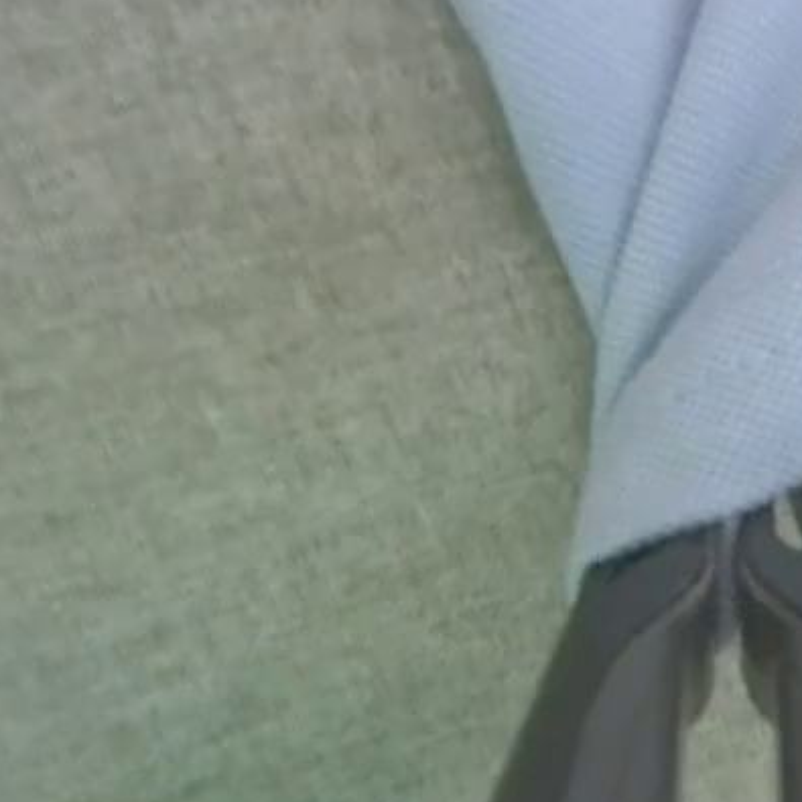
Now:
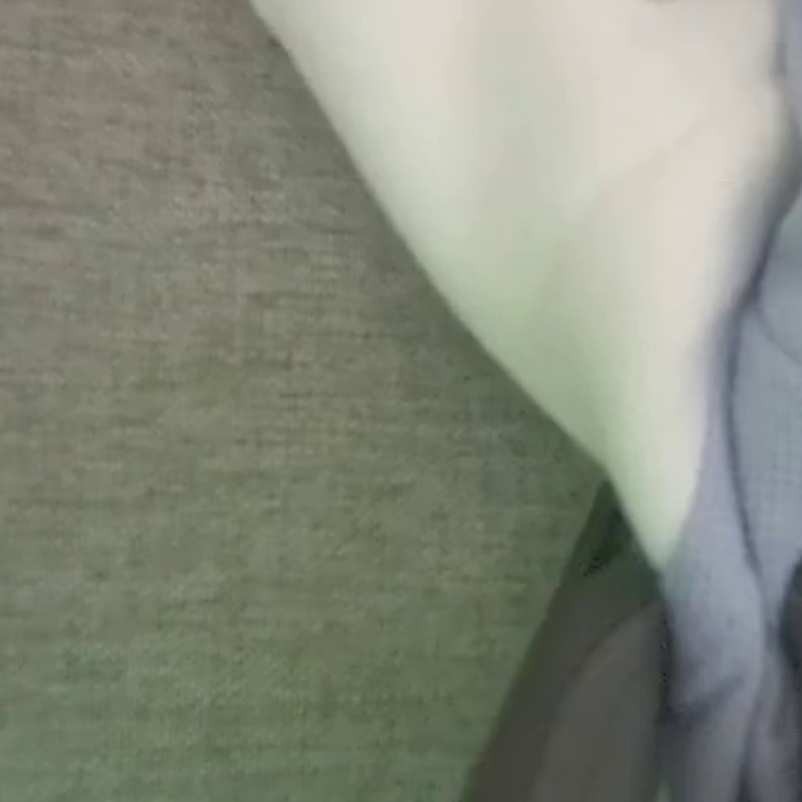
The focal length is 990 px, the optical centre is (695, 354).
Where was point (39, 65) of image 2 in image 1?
out of view
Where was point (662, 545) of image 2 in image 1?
moved
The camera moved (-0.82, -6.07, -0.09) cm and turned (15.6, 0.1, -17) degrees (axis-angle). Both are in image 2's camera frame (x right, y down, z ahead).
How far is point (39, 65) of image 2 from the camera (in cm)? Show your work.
Match in image 1: out of view, so can't triangulate
Depth by eye ≈ 9.3 cm
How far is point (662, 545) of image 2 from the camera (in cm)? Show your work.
Match in image 1: it moved, so can't triangulate
Depth by eye ≈ 8.1 cm
